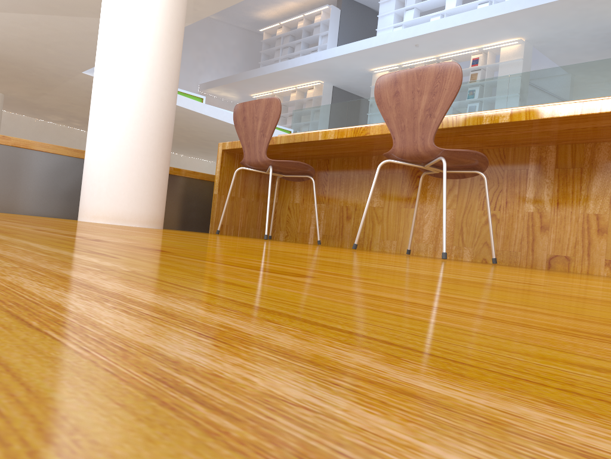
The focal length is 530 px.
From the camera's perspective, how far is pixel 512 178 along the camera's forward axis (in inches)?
97.6

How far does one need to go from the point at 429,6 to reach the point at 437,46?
1.74 m

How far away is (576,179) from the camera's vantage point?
7.45 feet

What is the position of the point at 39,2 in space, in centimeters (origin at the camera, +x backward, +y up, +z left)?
(-658, 283, 332)

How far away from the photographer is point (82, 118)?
40.8 feet

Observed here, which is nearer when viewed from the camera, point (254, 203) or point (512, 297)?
point (512, 297)

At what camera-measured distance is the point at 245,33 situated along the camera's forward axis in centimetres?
1701

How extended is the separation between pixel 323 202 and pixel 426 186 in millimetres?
770

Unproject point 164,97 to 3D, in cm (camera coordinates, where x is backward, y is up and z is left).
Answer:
(-272, 68, 72)

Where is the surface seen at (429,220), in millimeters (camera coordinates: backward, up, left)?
(-2789, 46, -653)

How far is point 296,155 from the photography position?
339 centimetres

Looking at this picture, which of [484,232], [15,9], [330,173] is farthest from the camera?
[15,9]

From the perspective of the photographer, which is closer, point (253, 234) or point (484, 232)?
point (484, 232)

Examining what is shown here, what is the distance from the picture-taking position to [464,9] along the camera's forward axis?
1104 cm

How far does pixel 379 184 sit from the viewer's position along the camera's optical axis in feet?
10.0

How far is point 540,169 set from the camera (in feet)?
7.83

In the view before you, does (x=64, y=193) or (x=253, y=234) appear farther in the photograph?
(x=253, y=234)

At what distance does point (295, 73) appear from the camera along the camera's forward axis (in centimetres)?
1325

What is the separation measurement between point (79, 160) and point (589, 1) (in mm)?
8295

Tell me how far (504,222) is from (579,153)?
1.43 ft

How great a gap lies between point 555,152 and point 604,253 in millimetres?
487

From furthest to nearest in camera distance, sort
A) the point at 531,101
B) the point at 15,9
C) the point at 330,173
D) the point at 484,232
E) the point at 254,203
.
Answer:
the point at 531,101, the point at 15,9, the point at 254,203, the point at 330,173, the point at 484,232

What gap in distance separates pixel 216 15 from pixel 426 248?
15.0 meters
